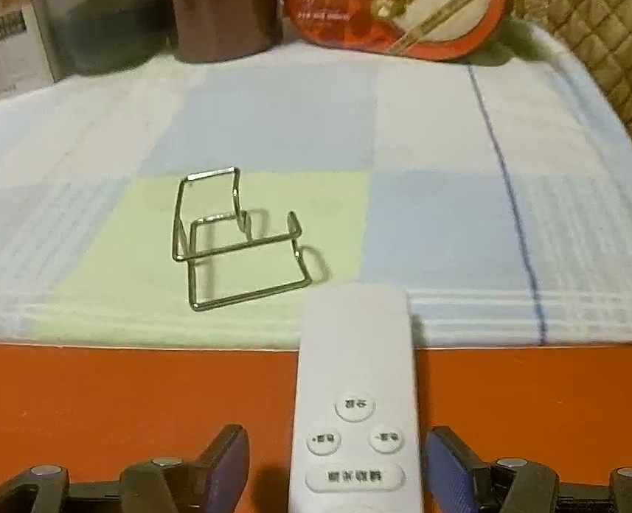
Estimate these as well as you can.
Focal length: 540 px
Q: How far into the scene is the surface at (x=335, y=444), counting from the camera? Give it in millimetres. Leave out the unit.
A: 162
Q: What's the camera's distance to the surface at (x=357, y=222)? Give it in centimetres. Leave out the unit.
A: 27.4
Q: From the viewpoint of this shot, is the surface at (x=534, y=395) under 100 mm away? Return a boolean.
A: false
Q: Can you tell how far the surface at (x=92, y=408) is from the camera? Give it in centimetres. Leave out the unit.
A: 20.1
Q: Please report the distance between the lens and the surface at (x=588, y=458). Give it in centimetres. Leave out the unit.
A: 16.2
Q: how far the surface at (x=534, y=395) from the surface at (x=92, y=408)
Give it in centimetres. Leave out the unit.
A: 16.9
